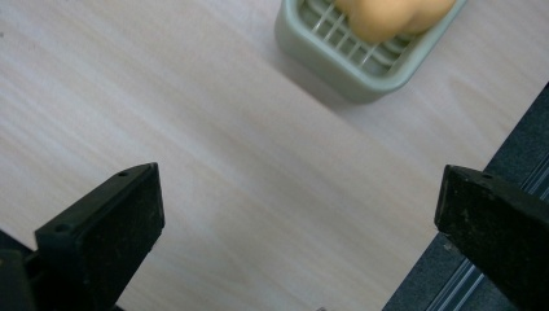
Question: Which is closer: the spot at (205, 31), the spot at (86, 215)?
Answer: the spot at (86, 215)

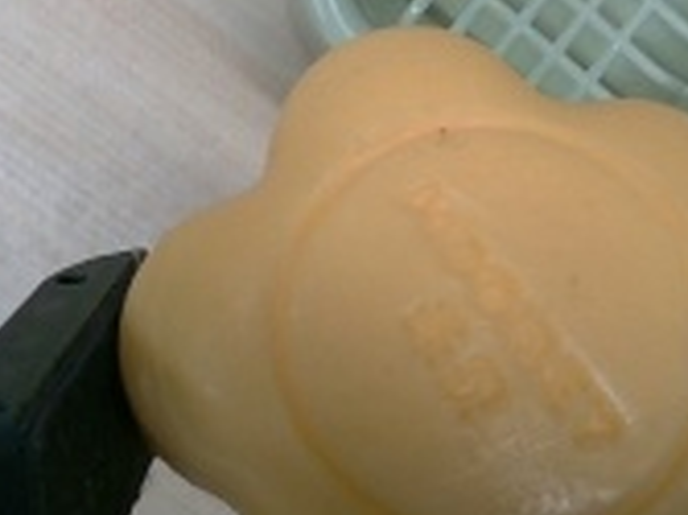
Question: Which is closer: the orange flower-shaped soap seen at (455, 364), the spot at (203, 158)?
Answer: the orange flower-shaped soap seen at (455, 364)

